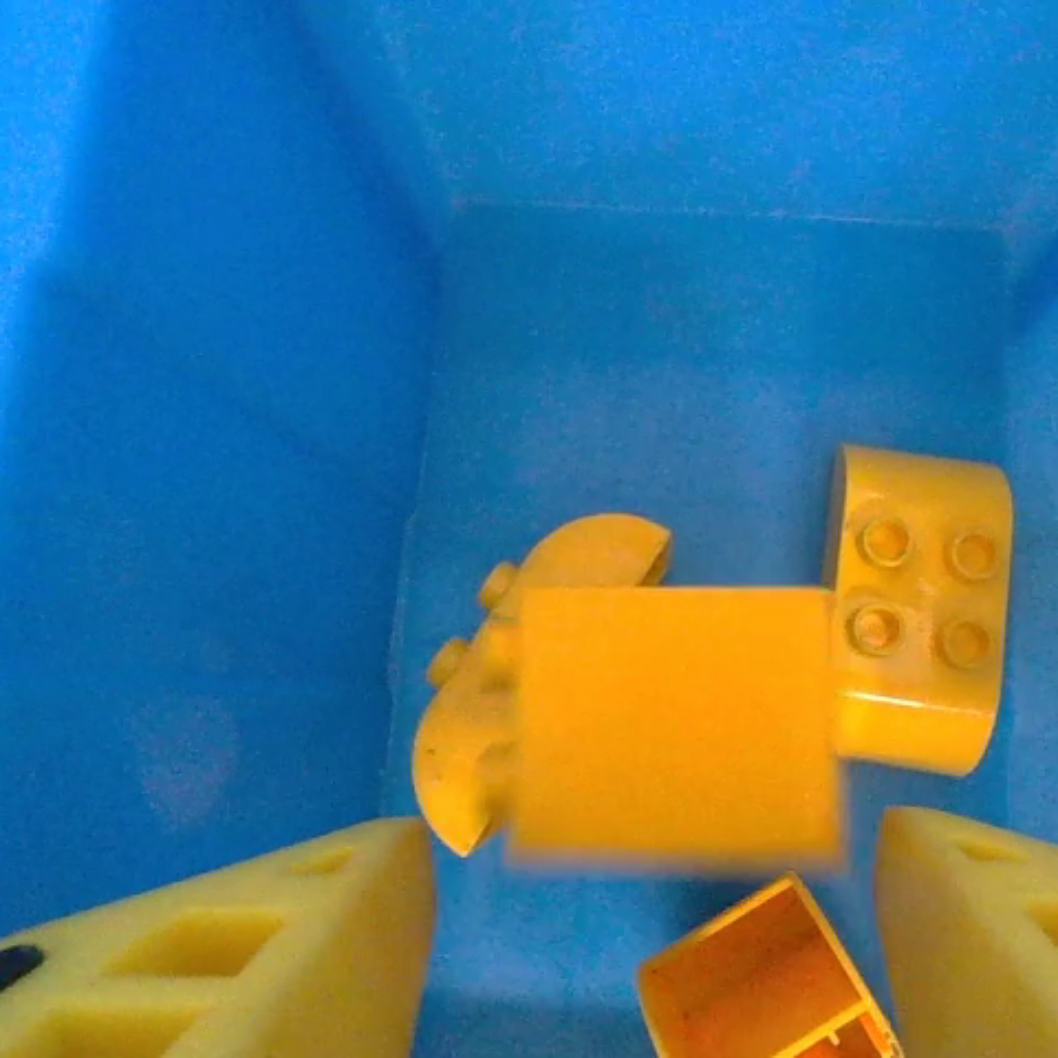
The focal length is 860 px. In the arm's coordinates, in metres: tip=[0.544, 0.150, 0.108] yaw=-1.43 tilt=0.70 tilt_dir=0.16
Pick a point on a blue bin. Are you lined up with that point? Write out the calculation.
Blue bin: at (338, 298)
Where the gripper would land, going straight down: (664, 810)
Offset right in the image: about -0.050 m
Offset up in the image: about 0.083 m
Image right, in the arm's axes = (cos(yaw), sin(yaw)) = (cos(-1.43), sin(-1.43)) = (0.140, -0.990)
Image up, in the arm's axes = (-sin(yaw), cos(yaw)) = (0.990, 0.140)
Move = offset right * image right + offset up * image up = -0.050 * (0.140, -0.990) + 0.083 * (0.990, 0.140) = (0.075, 0.061) m
Target = tip + move = (0.544, 0.150) + (0.075, 0.061) = (0.619, 0.211) m
Distance to move = sqrt(0.075^2 + 0.061^2) = 0.097 m
Lined up (within 0.02 m)? 0.097 >= 0.02, so no
